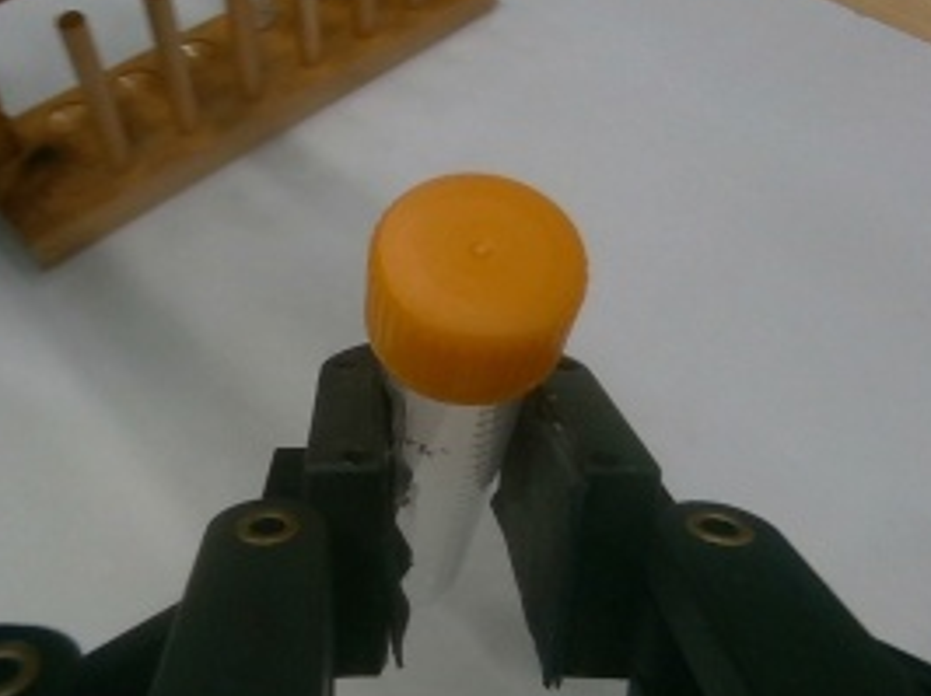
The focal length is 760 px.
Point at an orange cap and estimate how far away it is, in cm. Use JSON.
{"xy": [474, 295], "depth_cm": 5.5}
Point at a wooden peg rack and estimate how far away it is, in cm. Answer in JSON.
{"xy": [78, 162], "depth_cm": 28.4}
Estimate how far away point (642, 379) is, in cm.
24.5
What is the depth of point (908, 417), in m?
0.235
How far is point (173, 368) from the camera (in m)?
0.250
